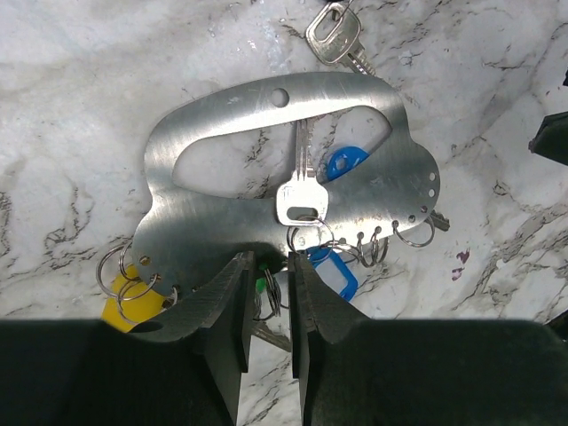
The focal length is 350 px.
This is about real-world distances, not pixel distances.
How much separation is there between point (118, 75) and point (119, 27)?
17 millimetres

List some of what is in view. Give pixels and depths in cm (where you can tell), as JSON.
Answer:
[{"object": "keyring", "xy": [269, 298]}, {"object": "silvery metal plate", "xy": [222, 222], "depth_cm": 15.4}]

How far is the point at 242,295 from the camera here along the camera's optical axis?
0.126m

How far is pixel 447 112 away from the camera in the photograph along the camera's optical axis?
0.601 feet

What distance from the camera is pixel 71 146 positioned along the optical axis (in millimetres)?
132

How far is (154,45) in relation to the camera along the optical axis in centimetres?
13.3

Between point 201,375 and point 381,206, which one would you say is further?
point 381,206

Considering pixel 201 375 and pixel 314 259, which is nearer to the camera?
pixel 201 375

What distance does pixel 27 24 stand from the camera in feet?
0.390

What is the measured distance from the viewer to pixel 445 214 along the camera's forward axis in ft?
0.656

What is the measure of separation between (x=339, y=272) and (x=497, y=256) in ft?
0.376

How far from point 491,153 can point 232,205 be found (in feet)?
0.502

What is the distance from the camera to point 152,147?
0.141 meters

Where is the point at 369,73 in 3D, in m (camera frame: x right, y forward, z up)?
(0.039, 0.163, 0.068)

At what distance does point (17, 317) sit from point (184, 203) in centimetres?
8.1

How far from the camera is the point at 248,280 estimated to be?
0.139 metres

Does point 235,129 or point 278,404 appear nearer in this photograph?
point 235,129

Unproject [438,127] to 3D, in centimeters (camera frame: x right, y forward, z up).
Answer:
(8.1, 18.4, 4.8)
